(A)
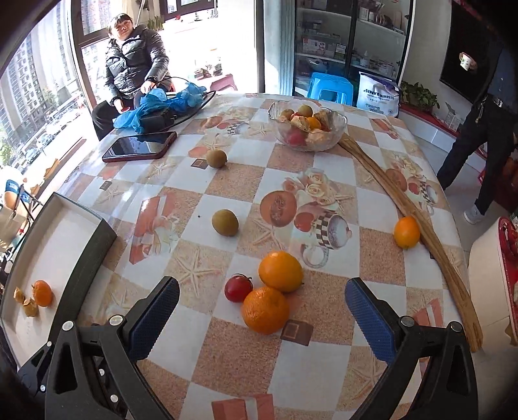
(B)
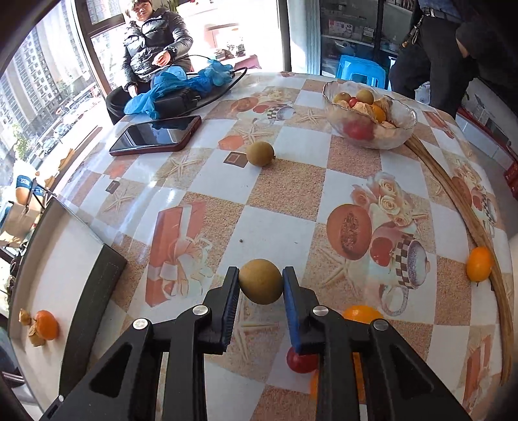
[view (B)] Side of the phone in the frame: left.
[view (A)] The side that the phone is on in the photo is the left.
